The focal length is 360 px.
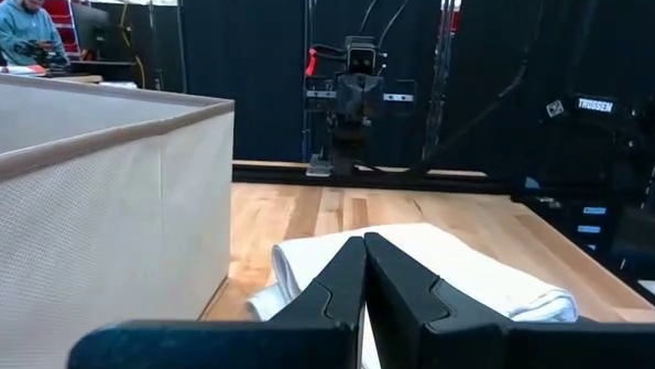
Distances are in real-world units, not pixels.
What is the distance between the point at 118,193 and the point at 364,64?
474 mm

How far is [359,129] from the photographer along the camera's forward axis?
28.16 inches

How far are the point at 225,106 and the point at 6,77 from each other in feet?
0.779

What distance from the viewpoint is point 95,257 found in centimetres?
18.9

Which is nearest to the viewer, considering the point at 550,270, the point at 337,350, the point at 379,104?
the point at 337,350

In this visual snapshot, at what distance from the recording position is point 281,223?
0.581 meters

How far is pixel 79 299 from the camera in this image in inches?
7.16

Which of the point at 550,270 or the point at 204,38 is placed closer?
the point at 550,270

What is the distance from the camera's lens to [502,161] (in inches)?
31.89

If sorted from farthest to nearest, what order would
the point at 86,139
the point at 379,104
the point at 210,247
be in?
the point at 379,104 → the point at 210,247 → the point at 86,139

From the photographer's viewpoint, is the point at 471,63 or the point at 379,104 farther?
the point at 471,63

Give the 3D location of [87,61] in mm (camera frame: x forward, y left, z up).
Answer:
(3784, 2512, 1290)

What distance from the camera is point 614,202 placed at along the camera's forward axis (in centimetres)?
72.8

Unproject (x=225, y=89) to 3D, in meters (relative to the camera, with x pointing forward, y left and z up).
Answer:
(1.466, 0.416, 0.385)

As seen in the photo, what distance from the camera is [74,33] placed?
3.710 metres

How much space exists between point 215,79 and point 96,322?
140.0cm

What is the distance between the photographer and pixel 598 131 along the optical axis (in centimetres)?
74.1

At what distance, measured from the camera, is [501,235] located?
1.826ft

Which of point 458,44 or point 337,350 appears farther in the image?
point 458,44

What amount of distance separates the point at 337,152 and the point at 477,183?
309mm

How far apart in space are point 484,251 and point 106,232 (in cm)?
47.0

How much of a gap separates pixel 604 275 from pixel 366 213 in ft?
1.149

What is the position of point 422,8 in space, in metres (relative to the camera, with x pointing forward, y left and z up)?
(1.306, -0.350, 0.649)
